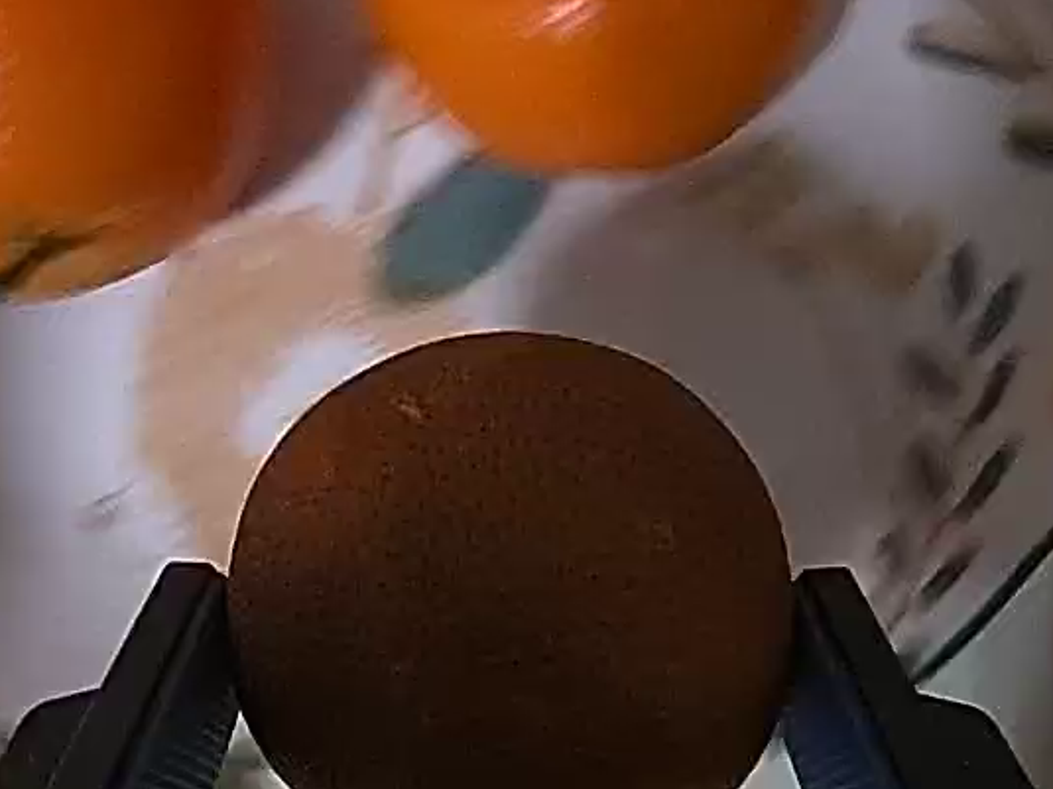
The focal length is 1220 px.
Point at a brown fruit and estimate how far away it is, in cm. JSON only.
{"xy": [506, 573], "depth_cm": 9.0}
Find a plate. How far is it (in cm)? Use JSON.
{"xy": [922, 280], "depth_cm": 16.0}
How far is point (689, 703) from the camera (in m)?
0.090
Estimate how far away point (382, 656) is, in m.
0.092
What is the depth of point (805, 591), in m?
0.103
